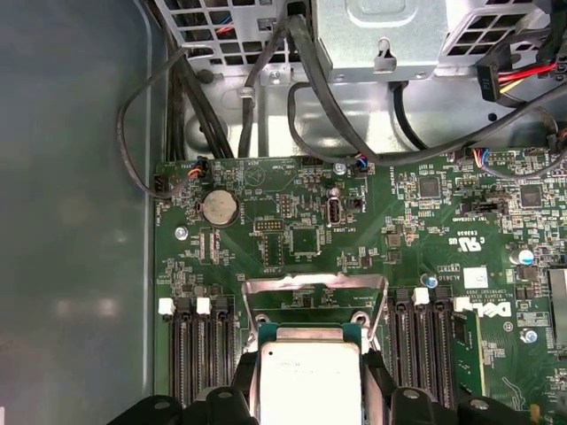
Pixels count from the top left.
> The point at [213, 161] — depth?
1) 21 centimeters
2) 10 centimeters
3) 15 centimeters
1
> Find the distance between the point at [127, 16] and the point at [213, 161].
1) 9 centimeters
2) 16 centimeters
1
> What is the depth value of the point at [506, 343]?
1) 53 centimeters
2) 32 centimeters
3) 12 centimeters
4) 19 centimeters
4
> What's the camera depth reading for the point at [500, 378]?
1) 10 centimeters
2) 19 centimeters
2
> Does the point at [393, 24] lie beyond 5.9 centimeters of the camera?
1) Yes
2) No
1
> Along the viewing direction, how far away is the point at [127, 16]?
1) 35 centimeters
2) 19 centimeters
2
